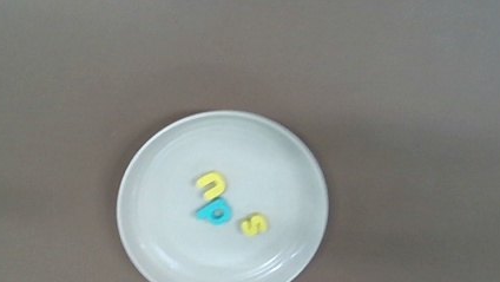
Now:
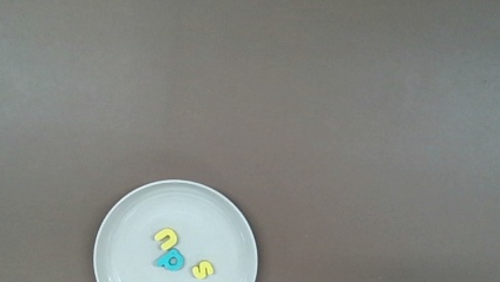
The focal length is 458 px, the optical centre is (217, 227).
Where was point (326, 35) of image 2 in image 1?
out of view
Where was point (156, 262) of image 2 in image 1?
[196, 214]
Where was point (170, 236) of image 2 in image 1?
[216, 183]
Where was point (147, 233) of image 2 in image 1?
[187, 176]
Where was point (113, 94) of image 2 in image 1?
out of view
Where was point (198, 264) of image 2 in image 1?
[249, 218]
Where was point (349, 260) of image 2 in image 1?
[434, 220]
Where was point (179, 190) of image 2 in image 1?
[233, 123]
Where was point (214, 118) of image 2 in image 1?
[287, 23]
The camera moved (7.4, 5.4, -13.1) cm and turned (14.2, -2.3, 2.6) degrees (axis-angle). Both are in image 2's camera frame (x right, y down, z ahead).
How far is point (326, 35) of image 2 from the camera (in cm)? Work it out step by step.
Match in image 1: out of view, so can't triangulate
Estimated depth ≈ 52.9 cm
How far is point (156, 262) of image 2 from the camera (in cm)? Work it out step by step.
Match in image 1: (196, 214)
Lens distortion: small
Corrected for the turn = (196, 214) rotated by (-14.2, 2.3, -2.6) degrees = (216, 330)
Shift in y = 330 − 262 = 68 px
Pixels from centre = 330 − 227 = 103 px
Depth = (focal length × move down − pixels from centre × move ahead) ÷ shift = (458 × 5.4 − 103 × (-13.1)) ÷ 68 = (2473.2 − (-1349.3)) ÷ 68 = 3822.5 ÷ 68 = 56.2 cm
